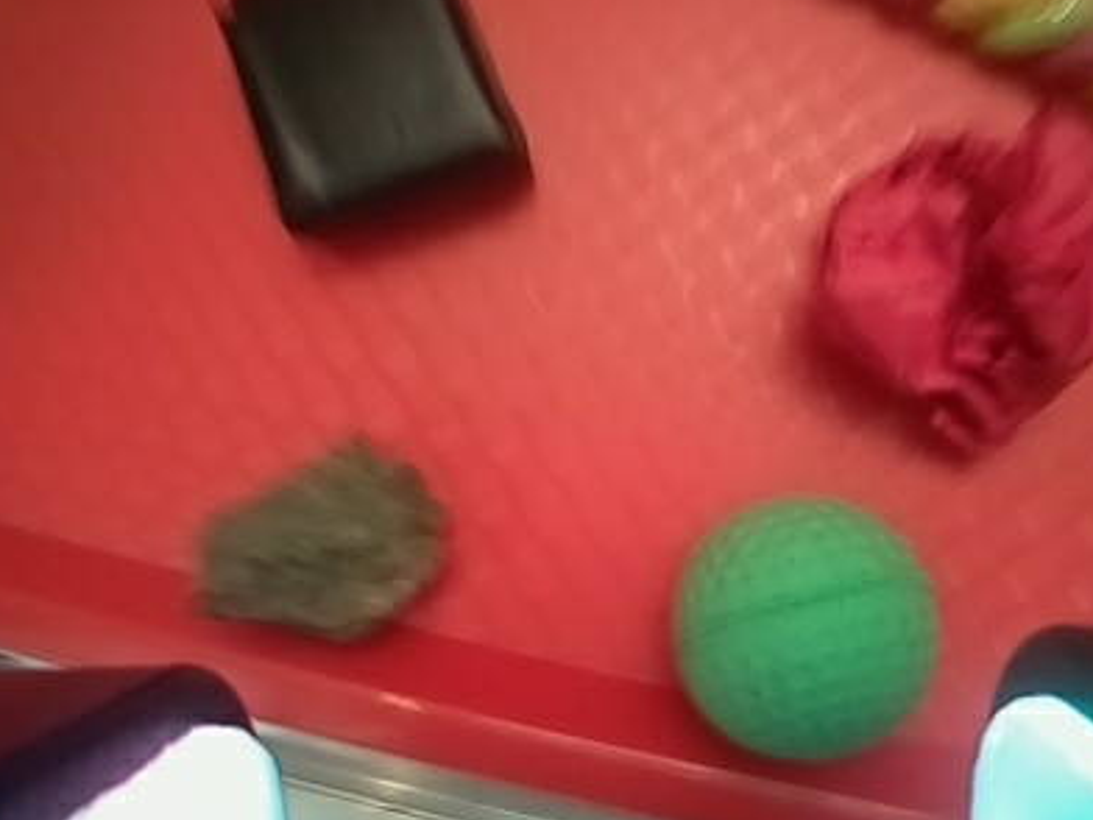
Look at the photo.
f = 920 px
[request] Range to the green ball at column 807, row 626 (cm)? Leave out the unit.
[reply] 14.0
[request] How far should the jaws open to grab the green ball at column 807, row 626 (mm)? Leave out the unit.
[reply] 41
